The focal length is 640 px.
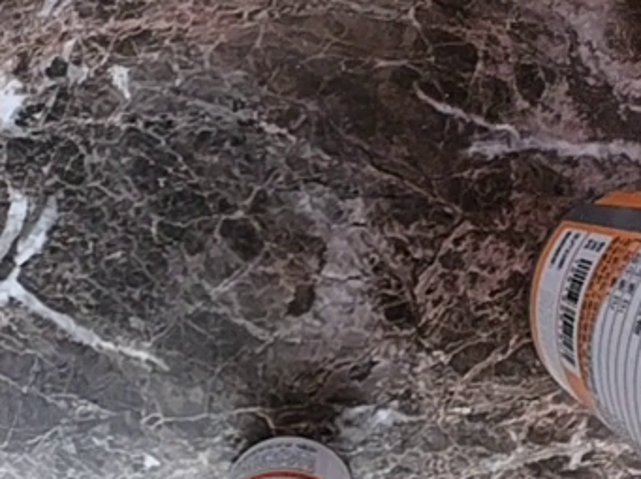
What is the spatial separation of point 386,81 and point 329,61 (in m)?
0.014

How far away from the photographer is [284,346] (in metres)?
0.151

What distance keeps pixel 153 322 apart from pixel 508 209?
8.9 cm

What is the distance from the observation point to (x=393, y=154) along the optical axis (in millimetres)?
148

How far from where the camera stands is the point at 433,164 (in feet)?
0.486

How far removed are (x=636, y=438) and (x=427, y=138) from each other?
0.081 metres

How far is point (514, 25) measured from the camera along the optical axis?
14.5 cm

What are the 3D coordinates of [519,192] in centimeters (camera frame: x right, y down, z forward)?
(4.7, -1.2, 14.8)

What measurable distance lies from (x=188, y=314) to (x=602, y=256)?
0.307 feet

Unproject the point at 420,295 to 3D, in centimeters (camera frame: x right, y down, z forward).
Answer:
(2.3, 1.3, 15.0)

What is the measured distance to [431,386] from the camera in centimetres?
15.2

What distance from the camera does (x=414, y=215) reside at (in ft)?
0.488

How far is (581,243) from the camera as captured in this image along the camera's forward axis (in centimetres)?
12.5

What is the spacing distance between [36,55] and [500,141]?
11.4 cm

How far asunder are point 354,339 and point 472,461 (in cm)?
4.4

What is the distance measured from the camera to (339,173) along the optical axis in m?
0.148

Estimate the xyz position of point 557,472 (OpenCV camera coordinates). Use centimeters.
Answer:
(6.3, 5.9, 15.3)

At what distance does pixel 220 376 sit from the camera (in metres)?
0.152
